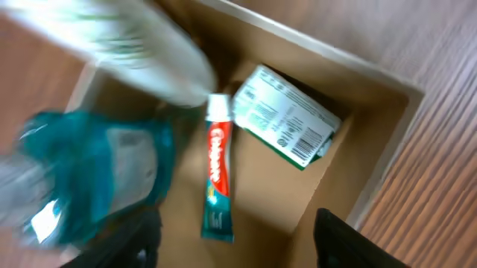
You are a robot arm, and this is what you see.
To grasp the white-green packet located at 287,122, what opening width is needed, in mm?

55 mm

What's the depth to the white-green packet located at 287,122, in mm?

209 mm

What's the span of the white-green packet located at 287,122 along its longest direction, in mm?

93 mm

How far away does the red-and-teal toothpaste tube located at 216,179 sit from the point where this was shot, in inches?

9 in

